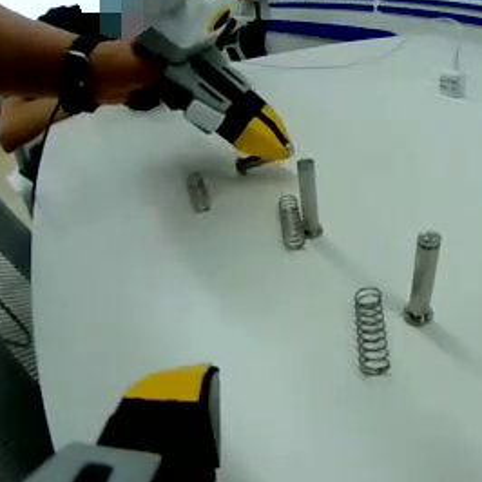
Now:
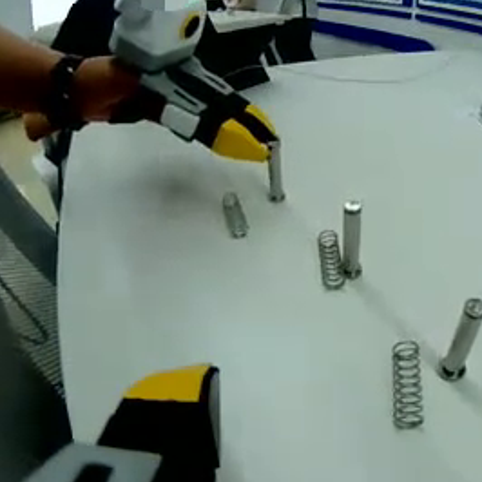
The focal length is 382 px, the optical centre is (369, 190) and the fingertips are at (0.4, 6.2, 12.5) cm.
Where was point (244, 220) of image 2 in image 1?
[207, 196]
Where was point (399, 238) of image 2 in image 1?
[360, 199]
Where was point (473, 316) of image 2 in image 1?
[429, 247]
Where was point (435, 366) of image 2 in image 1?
[401, 312]
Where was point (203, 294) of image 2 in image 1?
[170, 266]
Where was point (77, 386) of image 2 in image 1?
[50, 370]
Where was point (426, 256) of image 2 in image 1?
[387, 213]
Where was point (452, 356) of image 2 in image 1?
[415, 299]
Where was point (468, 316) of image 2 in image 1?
[423, 248]
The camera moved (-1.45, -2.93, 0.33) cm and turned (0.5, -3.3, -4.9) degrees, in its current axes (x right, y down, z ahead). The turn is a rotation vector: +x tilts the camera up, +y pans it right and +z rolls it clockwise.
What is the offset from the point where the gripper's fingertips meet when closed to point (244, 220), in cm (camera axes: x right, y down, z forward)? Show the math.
In image 1: (207, 196)
Lens distortion: too large to triangulate
Depth by eye ~ 31.3 cm
Right of the camera ~ -10.6 cm
Down from the camera ~ 2.6 cm
From the fingertips = (right, down, depth) - fingertips = (-10.6, 2.6, 31.3) - (0.4, 6.2, 12.5) = (-11.0, -3.6, 18.8) cm
Would closing now pinch that exact spot? no
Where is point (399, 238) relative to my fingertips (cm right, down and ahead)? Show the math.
In image 1: (360, 199)
Lens distortion: small
Without the rotation = (360, 199) rotated by (-0.5, 3.3, 4.9) degrees = (381, 202)
Parallax in y = 202 - 238 = -36 px
Pixels from centre = 202 - 190 = 12 px
Depth = (focal length * move down - pixels from centre * move ahead) / parallax = (382 * (-2.93) - 12 * 0.33) / (-36) = (-1119.26 - 3.96) / (-36) = -1123.22 / (-36) = 31.2 cm
Right of the camera = (x - centre x) * depth / focal length = (399 - 369) * 31.2 / 382 = 2.5 cm
Down from the camera = (y - centre y) * depth / focal length = (238 - 190) * 31.2 / 382 = 3.9 cm
From the fingertips = (right, down, depth) - fingertips = (2.5, 3.9, 31.2) - (0.4, 6.2, 12.5) = (2.1, -2.3, 18.7) cm
Would closing now pinch that exact spot? no
